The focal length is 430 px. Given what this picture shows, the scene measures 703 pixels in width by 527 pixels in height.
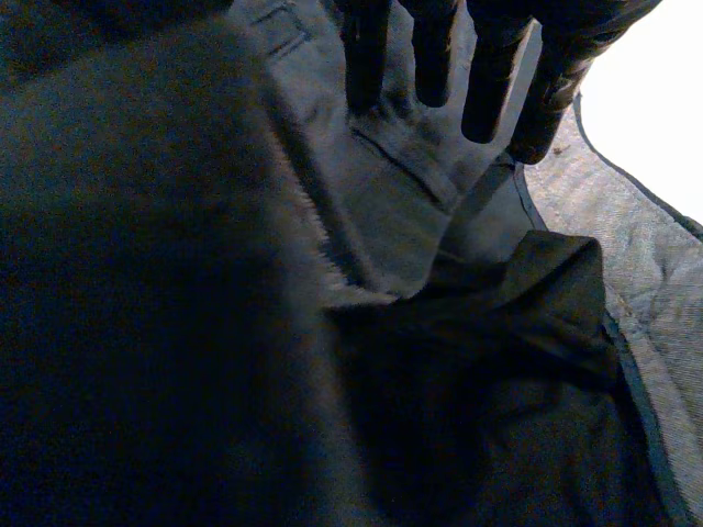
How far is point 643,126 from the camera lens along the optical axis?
41.1cm

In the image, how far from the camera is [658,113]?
17.40 inches

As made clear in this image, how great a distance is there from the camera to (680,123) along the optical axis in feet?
1.41
